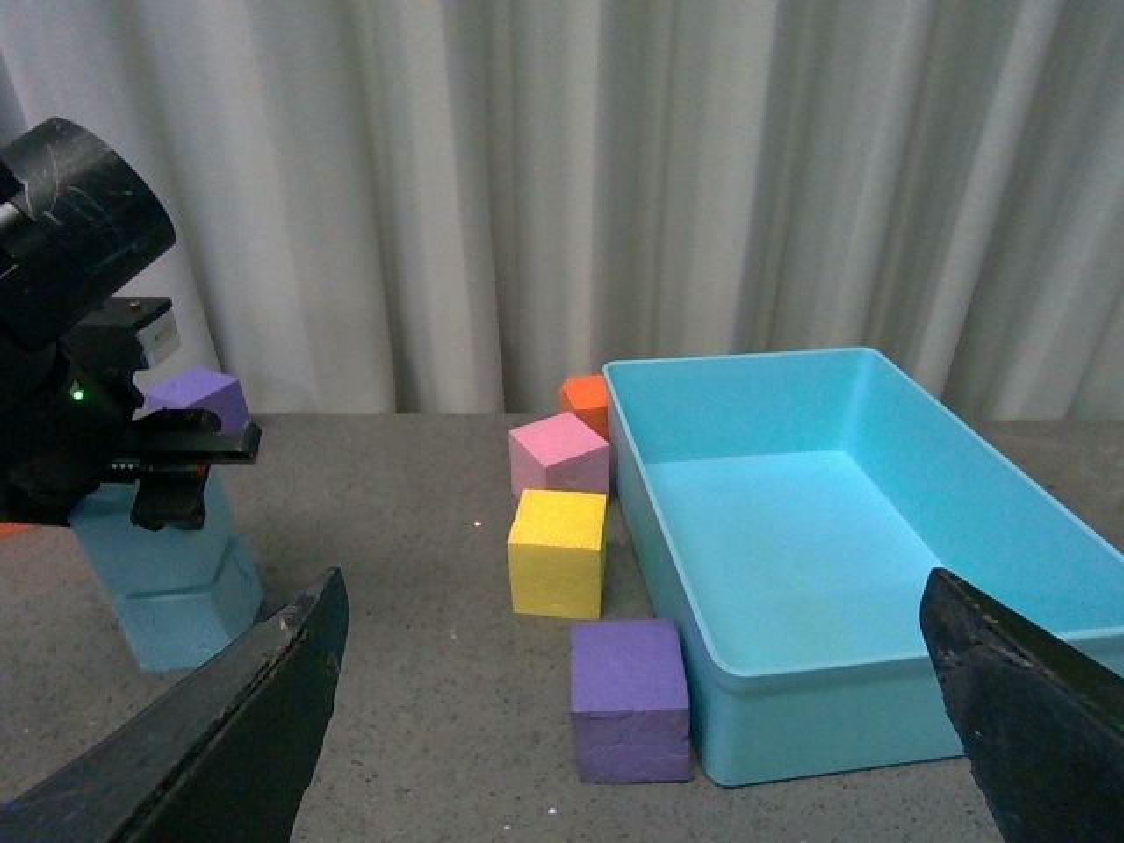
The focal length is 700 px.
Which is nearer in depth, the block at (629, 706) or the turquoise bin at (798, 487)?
block
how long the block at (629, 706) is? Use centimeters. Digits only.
8.2
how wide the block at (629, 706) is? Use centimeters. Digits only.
5.7
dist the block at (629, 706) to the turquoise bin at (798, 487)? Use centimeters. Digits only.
31.5
